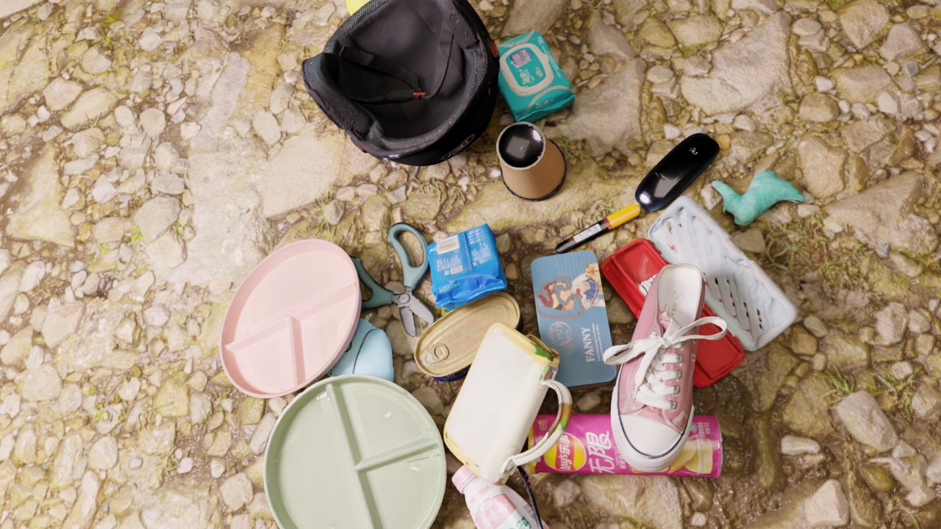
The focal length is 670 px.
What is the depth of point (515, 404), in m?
0.727
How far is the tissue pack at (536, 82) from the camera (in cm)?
97.9
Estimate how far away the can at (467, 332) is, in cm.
86.7
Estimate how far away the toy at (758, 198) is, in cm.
86.6
